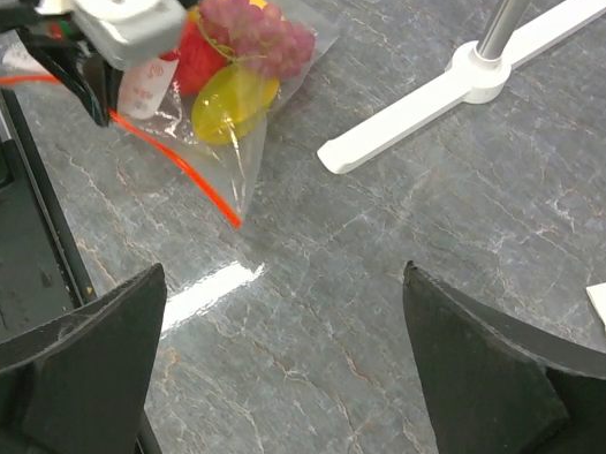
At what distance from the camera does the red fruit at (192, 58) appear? 40.8cm
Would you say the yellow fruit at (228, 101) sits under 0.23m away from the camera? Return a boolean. False
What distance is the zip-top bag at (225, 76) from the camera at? 41.6cm
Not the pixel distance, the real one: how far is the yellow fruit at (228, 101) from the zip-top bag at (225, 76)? 2.4cm
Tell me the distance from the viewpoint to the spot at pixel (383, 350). 37.7cm
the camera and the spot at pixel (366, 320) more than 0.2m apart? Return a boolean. True
